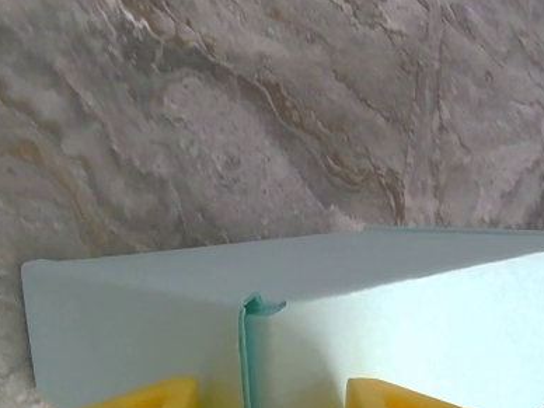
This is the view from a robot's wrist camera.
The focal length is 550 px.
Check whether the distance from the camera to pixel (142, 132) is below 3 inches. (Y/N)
N
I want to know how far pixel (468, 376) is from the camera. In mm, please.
127
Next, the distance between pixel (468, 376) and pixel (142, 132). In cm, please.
13.6
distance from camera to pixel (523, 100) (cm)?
47.6
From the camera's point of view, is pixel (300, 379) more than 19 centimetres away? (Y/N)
N
